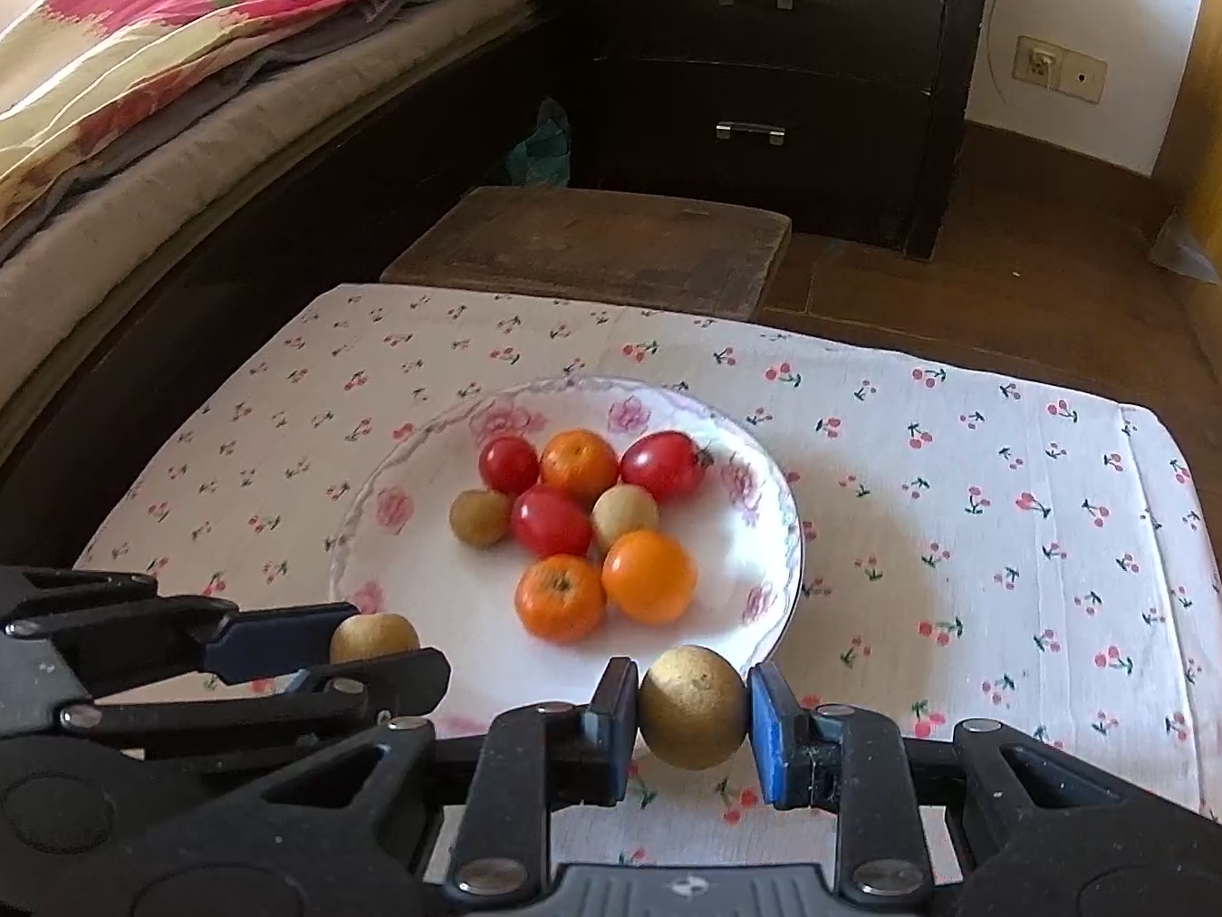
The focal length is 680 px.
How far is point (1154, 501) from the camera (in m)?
0.292
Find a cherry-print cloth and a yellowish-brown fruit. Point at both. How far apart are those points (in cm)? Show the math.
Cherry-print cloth: at (998, 525), depth ≈ 29.0 cm
Yellowish-brown fruit: at (693, 707), depth ≈ 13.1 cm
Difference across the image ≈ 14.7 cm
Depth difference = 29.0 - 13.1 = 15.9 cm
Distance = √(difference across the image² + depth difference²) = √(14.7² + 15.9²) = 21.7 cm
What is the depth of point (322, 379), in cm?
36.2
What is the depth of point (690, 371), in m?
0.356
